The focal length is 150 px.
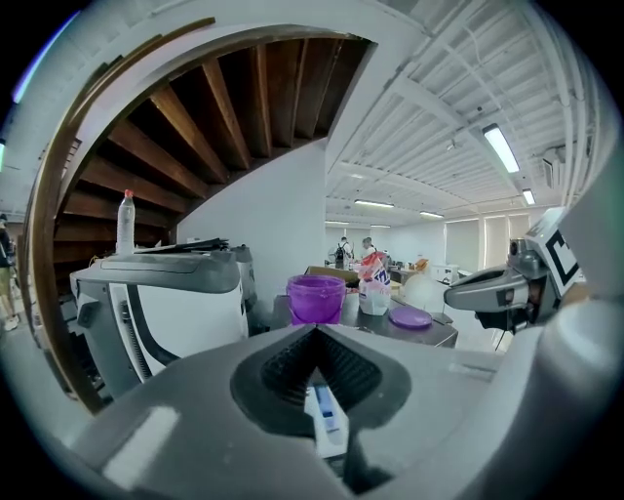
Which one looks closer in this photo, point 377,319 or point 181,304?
point 181,304

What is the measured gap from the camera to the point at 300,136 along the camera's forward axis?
141.5 centimetres

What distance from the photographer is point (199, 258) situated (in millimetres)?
399

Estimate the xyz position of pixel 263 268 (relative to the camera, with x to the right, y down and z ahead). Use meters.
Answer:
(-0.535, 0.179, 1.521)

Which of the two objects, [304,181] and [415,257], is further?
[415,257]

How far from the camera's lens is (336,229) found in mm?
4658

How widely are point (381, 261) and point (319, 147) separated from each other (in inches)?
63.35

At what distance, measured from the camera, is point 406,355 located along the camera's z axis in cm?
5.2

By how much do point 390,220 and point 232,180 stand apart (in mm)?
4838

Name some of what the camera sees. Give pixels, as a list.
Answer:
- drawer (325, 415)

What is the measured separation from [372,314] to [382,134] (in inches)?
82.74

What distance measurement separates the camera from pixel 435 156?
5.526 feet

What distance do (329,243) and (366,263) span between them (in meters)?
4.041

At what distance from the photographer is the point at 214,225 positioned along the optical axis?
1360 mm

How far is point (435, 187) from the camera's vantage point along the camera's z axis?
2.748 meters

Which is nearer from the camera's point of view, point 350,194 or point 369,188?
point 369,188

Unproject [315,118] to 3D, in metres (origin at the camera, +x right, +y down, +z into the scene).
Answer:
(0.015, -1.289, 1.146)

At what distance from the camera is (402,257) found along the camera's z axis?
5.189 metres
